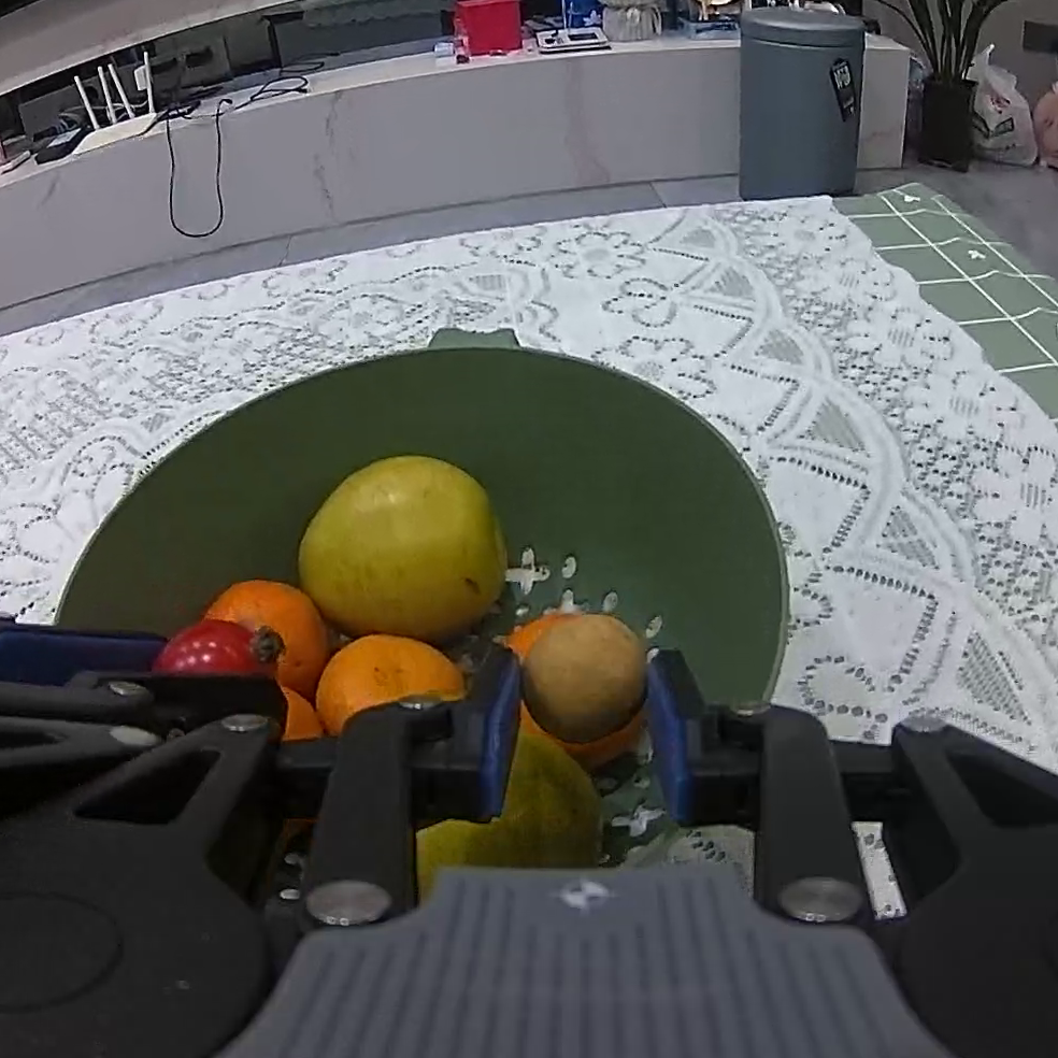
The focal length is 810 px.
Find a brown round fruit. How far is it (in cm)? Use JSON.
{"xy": [584, 676], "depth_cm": 13.4}
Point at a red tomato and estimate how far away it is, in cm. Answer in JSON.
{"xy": [209, 647], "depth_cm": 16.0}
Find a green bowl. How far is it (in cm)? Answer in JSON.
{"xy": [599, 423], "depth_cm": 25.8}
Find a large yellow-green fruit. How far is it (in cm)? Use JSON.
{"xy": [403, 545], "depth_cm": 24.0}
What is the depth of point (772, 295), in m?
0.45
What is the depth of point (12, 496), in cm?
36.0
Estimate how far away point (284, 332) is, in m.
0.46
